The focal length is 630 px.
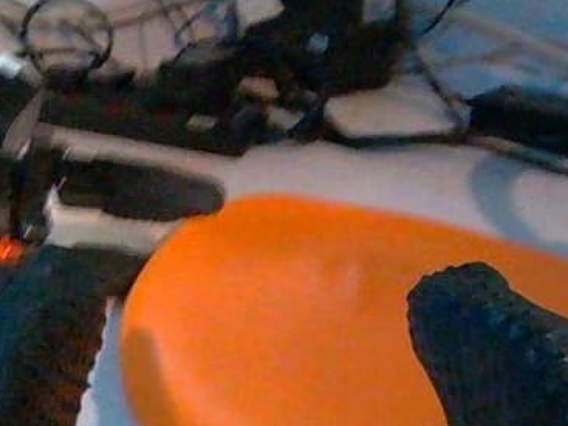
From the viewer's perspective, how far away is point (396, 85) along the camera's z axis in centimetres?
67.1

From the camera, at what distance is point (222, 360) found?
27.2cm

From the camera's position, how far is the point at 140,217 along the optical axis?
275 millimetres

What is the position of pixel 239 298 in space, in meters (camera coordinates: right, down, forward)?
(-0.023, 0.043, 0.314)

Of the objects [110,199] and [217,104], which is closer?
[110,199]

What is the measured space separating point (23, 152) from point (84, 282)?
207mm

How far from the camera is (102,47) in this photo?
0.708 m

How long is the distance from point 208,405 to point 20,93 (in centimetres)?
16.9

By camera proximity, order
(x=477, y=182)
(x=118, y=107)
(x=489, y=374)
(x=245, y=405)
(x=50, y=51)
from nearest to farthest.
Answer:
1. (x=489, y=374)
2. (x=245, y=405)
3. (x=477, y=182)
4. (x=118, y=107)
5. (x=50, y=51)

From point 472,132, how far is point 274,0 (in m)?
0.248

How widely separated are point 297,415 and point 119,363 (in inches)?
3.07

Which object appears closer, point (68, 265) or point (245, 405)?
point (68, 265)

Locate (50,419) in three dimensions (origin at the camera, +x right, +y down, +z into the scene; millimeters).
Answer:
(-29, 25, 72)

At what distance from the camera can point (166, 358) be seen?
0.875ft

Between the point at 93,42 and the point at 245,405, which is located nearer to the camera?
the point at 245,405

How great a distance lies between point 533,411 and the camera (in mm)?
73

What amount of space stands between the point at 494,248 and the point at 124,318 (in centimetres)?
19.8

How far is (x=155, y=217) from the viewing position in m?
0.277

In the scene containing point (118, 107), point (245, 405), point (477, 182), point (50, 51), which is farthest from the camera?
point (50, 51)

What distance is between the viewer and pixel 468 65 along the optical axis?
626mm

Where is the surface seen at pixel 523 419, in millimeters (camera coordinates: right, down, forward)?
(28, 24, 74)

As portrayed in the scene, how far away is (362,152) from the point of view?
519 millimetres

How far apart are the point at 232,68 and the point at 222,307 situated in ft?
0.910
